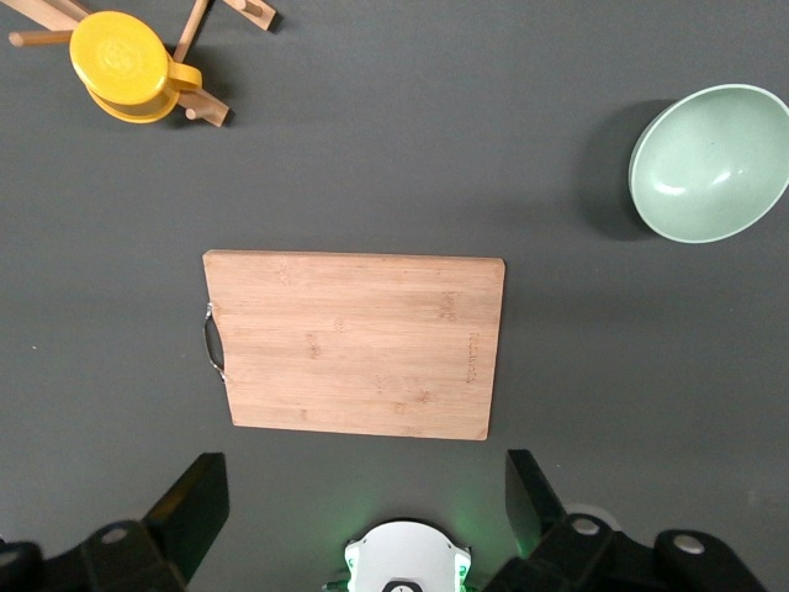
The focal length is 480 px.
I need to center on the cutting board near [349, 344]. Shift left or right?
left
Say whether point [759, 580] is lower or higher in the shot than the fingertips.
lower
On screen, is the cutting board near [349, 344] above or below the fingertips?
above
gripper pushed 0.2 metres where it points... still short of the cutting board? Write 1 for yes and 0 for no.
1
